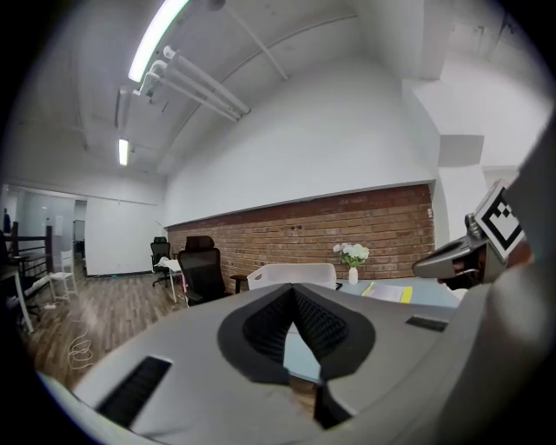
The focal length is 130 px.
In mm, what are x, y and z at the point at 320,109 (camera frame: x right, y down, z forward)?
(303, -992, 943)

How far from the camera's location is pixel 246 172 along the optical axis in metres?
1.319

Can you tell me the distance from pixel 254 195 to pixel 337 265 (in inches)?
38.31

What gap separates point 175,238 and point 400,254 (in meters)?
4.100

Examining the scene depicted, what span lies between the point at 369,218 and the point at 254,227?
108.1cm

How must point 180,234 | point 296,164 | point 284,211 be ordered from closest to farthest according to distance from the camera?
1. point 296,164
2. point 284,211
3. point 180,234

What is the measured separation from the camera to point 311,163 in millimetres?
966

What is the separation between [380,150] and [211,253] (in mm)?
1878

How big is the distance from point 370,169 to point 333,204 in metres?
0.377

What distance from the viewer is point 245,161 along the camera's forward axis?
4.402 feet

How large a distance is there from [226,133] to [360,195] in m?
1.954

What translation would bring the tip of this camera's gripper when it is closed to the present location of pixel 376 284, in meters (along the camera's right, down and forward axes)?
(0.572, 0.365, 0.579)

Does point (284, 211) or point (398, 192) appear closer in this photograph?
point (398, 192)

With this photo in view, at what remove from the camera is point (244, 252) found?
56.41 inches

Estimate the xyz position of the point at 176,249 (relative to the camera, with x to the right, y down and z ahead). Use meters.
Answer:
(-2.707, 0.751, 2.640)

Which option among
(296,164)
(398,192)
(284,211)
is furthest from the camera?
(284,211)

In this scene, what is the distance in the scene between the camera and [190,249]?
3.861ft

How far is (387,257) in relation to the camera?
2.542 feet

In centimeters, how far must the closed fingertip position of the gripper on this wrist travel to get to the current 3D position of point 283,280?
63.3

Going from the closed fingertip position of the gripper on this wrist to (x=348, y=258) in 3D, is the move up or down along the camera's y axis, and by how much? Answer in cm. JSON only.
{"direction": "down", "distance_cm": 20.5}

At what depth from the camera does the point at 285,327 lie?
0.088 meters

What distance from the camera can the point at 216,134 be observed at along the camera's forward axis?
1.777 metres

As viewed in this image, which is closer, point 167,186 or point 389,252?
point 389,252

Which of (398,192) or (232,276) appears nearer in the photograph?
(398,192)

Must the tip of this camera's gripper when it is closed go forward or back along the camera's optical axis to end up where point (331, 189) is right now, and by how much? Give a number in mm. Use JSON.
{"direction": "forward", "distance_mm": 773}

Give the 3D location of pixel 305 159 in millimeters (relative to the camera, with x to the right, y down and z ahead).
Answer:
(155, -487, 995)

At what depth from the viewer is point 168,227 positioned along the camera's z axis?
293.9 cm
